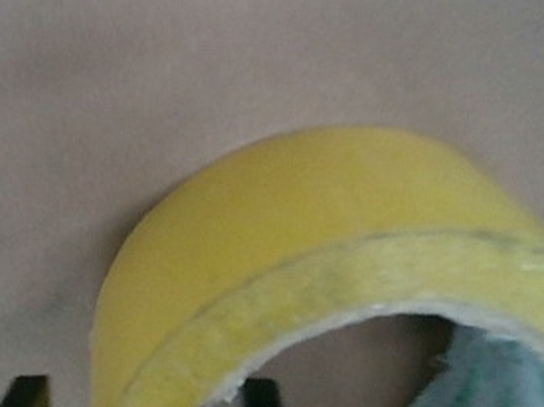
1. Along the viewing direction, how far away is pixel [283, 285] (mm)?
Approx. 124 millimetres.
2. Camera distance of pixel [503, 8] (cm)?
Approx. 16.1 centimetres.
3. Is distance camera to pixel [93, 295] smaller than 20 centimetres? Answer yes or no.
Yes.
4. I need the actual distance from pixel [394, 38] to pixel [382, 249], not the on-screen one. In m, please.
Approx. 0.055 metres.
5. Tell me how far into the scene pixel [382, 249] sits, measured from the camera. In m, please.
Approx. 0.124 metres.
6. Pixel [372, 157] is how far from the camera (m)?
Approx. 0.151 metres.
